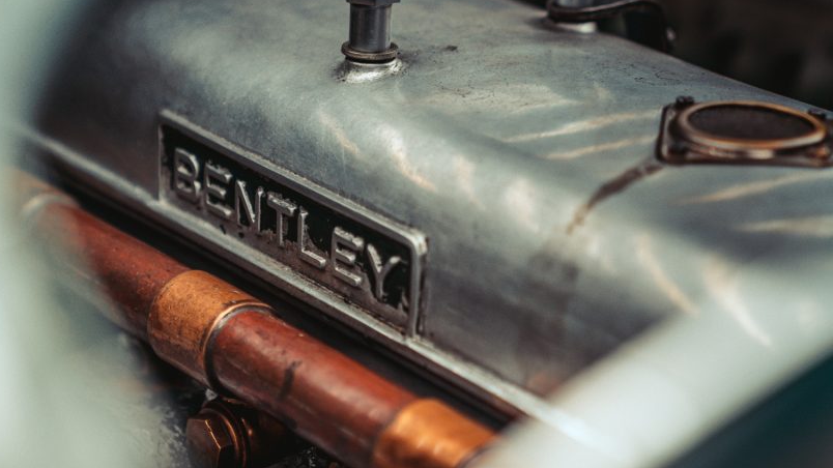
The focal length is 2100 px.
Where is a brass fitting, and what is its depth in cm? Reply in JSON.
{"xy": [194, 320], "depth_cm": 76.2}
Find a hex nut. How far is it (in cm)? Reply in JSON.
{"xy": [211, 444], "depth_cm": 77.7}
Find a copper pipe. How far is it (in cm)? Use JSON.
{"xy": [268, 358], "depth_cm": 73.6}
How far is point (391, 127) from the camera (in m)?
0.751
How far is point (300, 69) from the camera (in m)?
0.794
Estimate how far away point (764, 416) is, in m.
0.650
